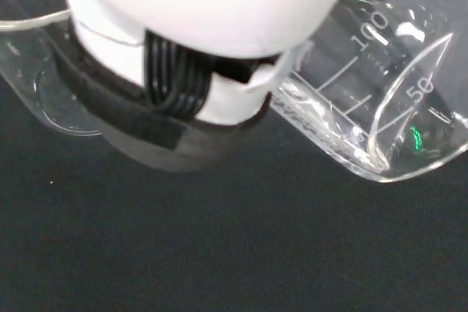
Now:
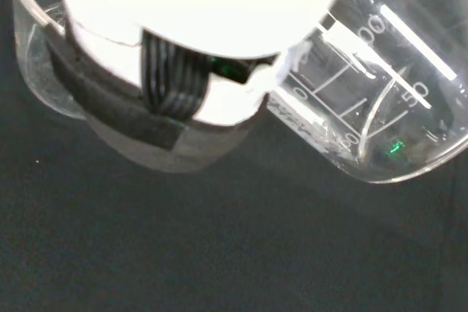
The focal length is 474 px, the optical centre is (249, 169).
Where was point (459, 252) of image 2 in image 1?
out of view
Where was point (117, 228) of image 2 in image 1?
[134, 232]
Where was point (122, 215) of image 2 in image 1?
[137, 219]
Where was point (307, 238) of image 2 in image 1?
[356, 214]
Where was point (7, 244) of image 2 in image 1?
[27, 263]
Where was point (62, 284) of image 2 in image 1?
[83, 296]
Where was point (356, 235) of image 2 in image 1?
[420, 202]
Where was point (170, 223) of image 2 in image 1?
[189, 220]
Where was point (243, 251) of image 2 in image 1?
[277, 239]
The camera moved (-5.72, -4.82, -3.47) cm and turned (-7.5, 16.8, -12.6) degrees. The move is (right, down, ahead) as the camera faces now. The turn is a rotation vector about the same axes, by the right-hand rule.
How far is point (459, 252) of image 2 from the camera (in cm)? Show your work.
In image 1: out of view, so can't triangulate
Estimated depth ≈ 34.3 cm
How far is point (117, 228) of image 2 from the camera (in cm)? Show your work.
In image 1: (134, 232)
Lens distortion: small
Without the rotation = (134, 232) rotated by (7.5, -16.8, 12.6) degrees = (-33, 127)
Parallax in x = -33 - 117 = -150 px
Pixels from centre = -33 - 249 = -282 px
Depth = (focal length × move right - pixels from centre × move ahead) / parallax = (474 × (-5.72) - (-282) × (-3.47)) / (-150) = (-2711.28 - 978.54) / (-150) = -3689.82 / (-150) = 24.6 cm
